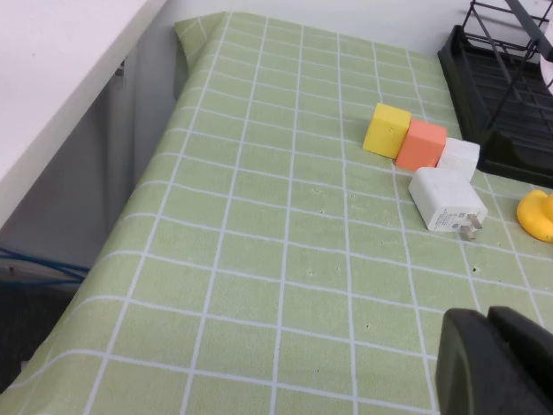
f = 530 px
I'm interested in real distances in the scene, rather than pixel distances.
Query: how far away is point (521, 342) from point (266, 228)
Result: Roughly 320 millimeters.
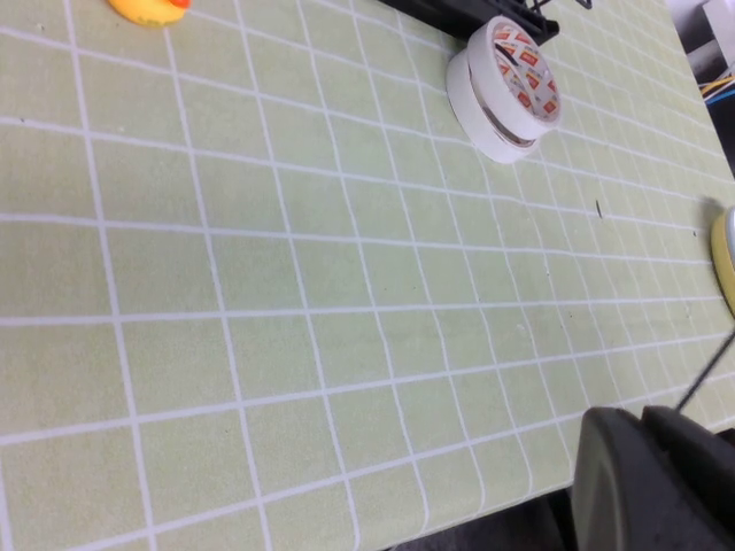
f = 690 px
Query: how far away is point (304, 116) from point (678, 381)
Result: Roughly 410 millimeters.
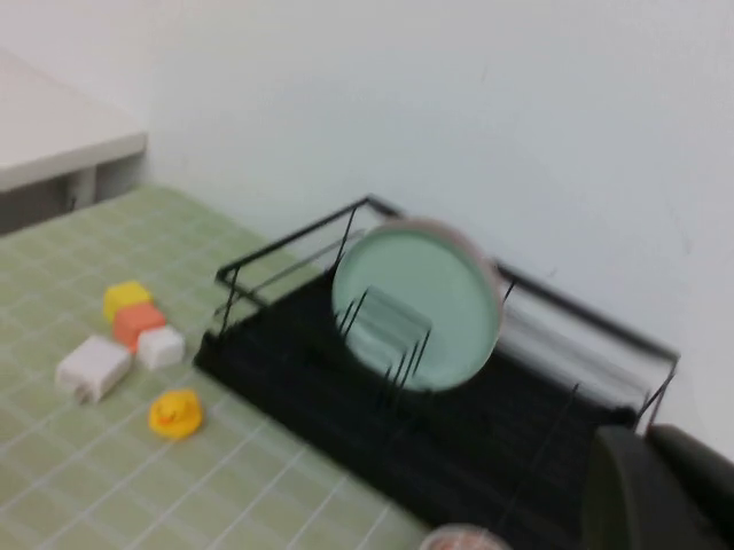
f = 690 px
Query: how far away is point (415, 272) from point (414, 33)
Result: Roughly 265 millimeters.
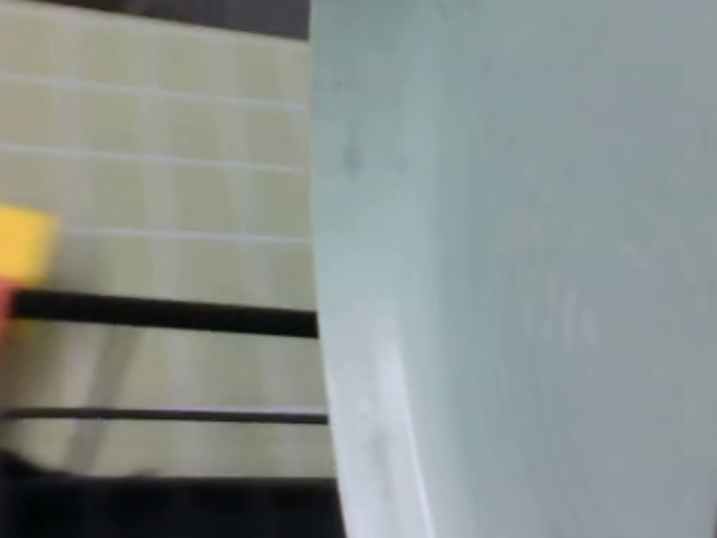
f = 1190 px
Query: how far away is point (168, 424) from point (107, 75)
Result: Roughly 196 millimeters.
